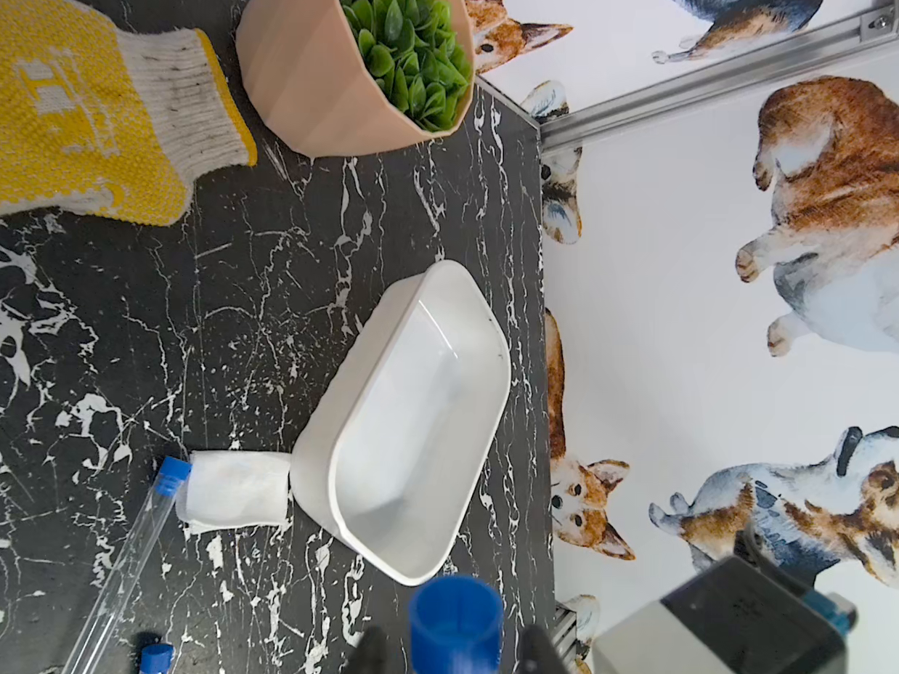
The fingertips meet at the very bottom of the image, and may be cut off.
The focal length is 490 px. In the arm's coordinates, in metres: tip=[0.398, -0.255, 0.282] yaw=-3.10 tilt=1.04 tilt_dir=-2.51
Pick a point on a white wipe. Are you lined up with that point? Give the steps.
White wipe: at (233, 492)
Spot straight below the gripper: (28, 493)
Offset right in the picture ≈ 0.102 m
Offset up in the picture ≈ -0.013 m
Picture right, in the arm's axes = (cos(yaw), sin(yaw)) = (cos(-3.10), sin(-3.10)) = (-0.999, -0.042)
Picture up, in the arm's axes = (-sin(yaw), cos(yaw)) = (0.042, -0.999)
Move = offset right × picture right + offset up × picture up = 0.102 × (-0.999, -0.042) + (-0.013) × (0.042, -0.999) = (-0.102, 0.009) m
New position = tip + move = (0.398, -0.255) + (-0.102, 0.009) = (0.296, -0.246) m
Distance to move = √((-0.102)² + 0.009²) = 0.102 m
Lined up (within 0.02 m)? 0.102 ≥ 0.02, so no
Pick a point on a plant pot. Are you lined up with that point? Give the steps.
Plant pot: at (320, 102)
Spot straight below the gripper: (28, 493)
Offset right in the picture ≈ 0.117 m
Offset up in the picture ≈ 0.218 m
Picture right, in the arm's axes = (cos(yaw), sin(yaw)) = (cos(-3.10), sin(-3.10)) = (-0.999, -0.042)
Picture up, in the arm's axes = (-sin(yaw), cos(yaw)) = (0.042, -0.999)
Move = offset right × picture right + offset up × picture up = 0.117 × (-0.999, -0.042) + 0.218 × (0.042, -0.999) = (-0.108, -0.223) m
New position = tip + move = (0.398, -0.255) + (-0.108, -0.223) = (0.290, -0.478) m
Distance to move = √((-0.108)² + (-0.223)²) = 0.248 m
Lined up (within 0.02 m)? 0.248 ≥ 0.02, so no
